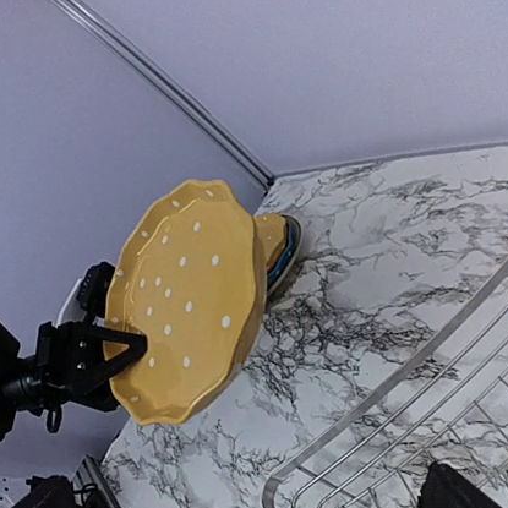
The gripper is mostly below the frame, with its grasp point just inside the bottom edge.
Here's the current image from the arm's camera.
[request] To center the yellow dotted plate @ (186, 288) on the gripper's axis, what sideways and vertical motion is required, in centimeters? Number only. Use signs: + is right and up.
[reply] [-4.1, -5.3]
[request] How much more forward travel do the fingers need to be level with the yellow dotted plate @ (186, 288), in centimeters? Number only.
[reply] 22.6
